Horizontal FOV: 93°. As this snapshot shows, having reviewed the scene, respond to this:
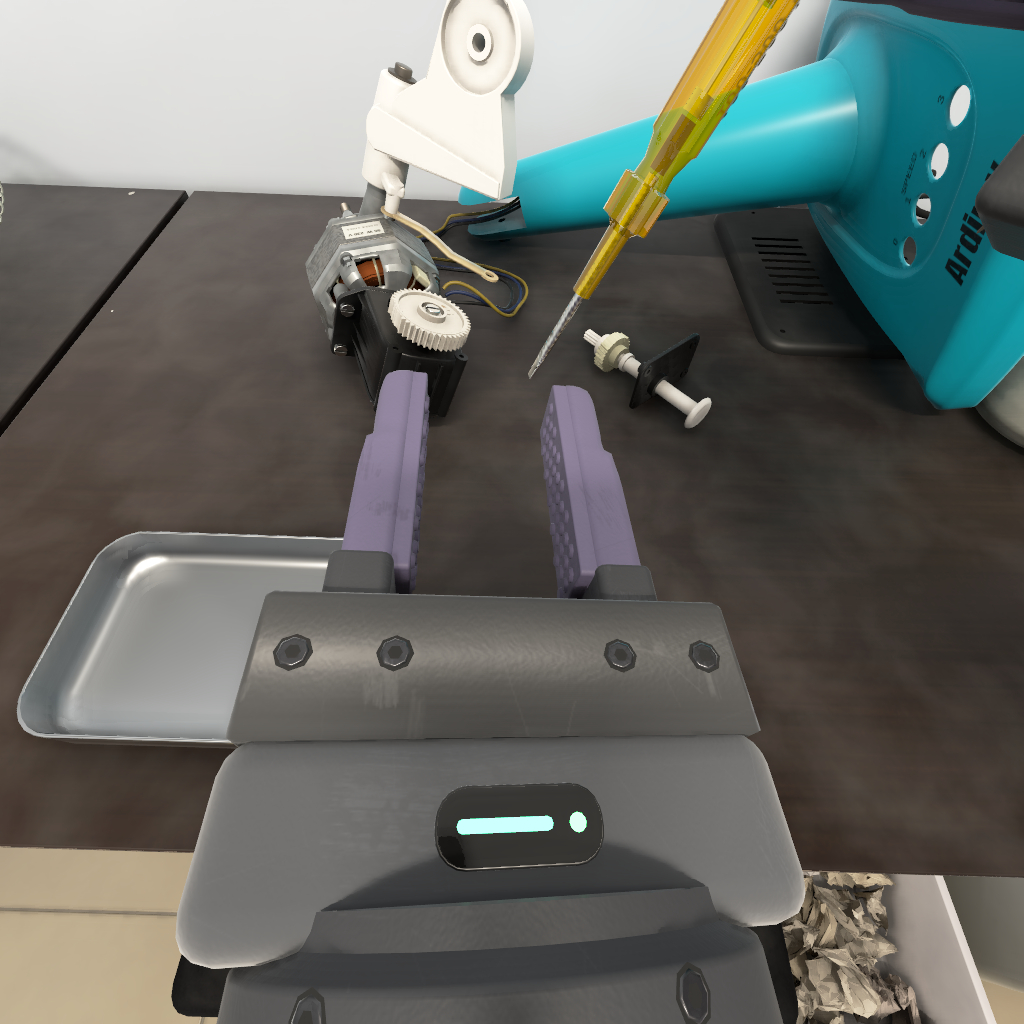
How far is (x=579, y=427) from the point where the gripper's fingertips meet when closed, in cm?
2.8

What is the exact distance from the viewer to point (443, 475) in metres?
0.28

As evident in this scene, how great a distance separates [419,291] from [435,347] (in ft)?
0.12

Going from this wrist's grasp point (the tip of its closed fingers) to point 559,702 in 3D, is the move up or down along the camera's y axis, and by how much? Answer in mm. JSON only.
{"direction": "down", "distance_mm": 54}

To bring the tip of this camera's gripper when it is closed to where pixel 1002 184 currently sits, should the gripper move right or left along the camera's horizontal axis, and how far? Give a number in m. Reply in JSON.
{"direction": "right", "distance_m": 0.079}

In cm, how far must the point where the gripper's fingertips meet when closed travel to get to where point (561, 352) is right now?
23.3

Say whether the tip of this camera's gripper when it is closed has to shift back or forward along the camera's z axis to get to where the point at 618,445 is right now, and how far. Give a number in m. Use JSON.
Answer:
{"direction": "forward", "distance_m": 0.169}

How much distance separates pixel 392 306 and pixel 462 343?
37 millimetres

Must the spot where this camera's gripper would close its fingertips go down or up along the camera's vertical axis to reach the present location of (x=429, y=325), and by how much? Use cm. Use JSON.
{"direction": "up", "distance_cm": 6.1}

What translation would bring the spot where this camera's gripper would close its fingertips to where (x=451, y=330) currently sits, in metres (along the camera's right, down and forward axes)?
(-0.023, -0.060, 0.110)

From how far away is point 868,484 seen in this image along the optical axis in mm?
284

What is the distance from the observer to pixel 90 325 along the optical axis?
1.129ft

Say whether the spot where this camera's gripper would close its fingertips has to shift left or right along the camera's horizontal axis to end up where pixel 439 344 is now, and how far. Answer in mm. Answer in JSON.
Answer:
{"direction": "left", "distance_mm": 28}

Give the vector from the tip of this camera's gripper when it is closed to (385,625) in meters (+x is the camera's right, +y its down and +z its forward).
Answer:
(-0.011, 0.044, -0.060)

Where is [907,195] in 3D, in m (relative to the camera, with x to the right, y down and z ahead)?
(0.217, -0.174, 0.267)

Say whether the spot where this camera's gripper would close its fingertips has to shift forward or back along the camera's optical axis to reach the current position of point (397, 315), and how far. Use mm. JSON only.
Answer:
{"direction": "forward", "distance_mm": 101}

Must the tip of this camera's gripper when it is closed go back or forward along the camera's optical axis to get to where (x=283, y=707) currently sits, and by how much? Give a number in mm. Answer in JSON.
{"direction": "back", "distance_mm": 68}

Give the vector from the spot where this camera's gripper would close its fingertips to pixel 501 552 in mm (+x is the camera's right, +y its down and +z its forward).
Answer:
(1, 50, 127)

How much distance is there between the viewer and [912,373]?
338 millimetres

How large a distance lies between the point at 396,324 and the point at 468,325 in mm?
36
